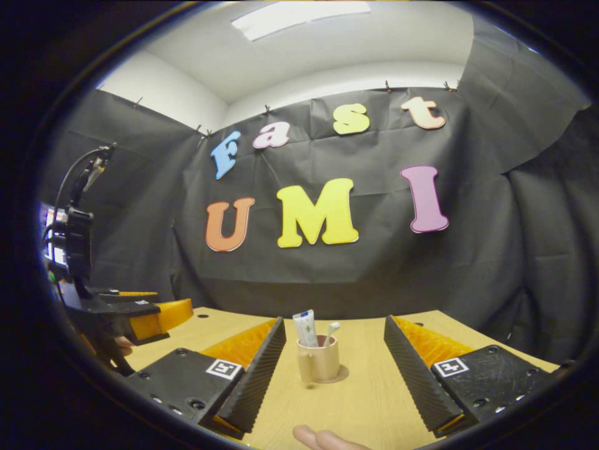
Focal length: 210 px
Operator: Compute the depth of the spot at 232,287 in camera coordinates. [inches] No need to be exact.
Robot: 37 inches
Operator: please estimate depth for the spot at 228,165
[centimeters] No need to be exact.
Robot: 124 centimeters
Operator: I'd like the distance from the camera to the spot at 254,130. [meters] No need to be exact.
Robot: 1.23 meters
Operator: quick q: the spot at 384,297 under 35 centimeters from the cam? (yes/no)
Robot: No
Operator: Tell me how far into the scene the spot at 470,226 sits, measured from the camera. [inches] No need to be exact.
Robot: 22 inches
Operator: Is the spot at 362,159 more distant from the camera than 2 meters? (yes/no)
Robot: No
